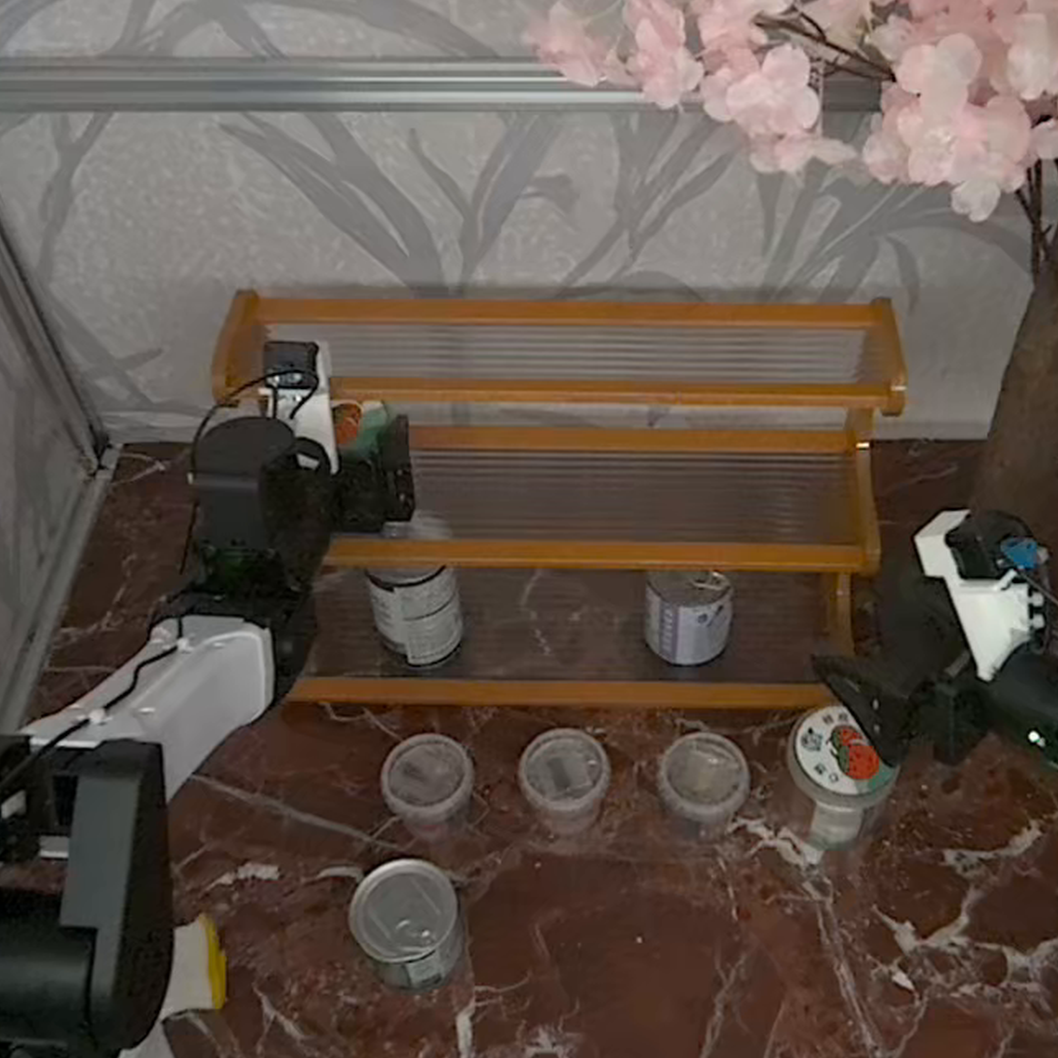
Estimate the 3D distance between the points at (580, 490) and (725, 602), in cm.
25.7
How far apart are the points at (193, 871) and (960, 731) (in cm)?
59.8
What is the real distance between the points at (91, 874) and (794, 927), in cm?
56.7
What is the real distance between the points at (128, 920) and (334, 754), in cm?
50.6
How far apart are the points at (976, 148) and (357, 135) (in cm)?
58.7
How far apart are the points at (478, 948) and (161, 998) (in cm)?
40.0
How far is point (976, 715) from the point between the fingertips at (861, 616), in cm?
10.6
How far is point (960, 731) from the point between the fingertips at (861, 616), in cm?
10.8
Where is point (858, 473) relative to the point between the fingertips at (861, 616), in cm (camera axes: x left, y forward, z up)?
-3.7, 19.1, 10.2
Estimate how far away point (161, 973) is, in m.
0.53
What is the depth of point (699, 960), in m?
0.89
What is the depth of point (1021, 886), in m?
0.93
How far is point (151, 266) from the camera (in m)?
1.11
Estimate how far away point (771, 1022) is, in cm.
86.5
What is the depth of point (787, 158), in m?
0.59
